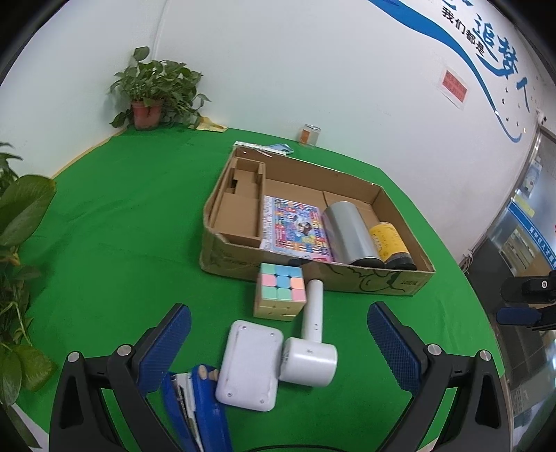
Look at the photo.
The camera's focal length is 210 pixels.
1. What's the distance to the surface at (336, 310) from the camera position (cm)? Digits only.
34.9
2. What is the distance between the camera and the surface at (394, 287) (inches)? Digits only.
14.7
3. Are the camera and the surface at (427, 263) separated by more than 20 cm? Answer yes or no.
Yes
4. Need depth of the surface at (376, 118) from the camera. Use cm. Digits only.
99.1
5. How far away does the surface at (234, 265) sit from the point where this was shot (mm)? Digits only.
325
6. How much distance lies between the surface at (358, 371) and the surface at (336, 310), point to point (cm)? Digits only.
11.5
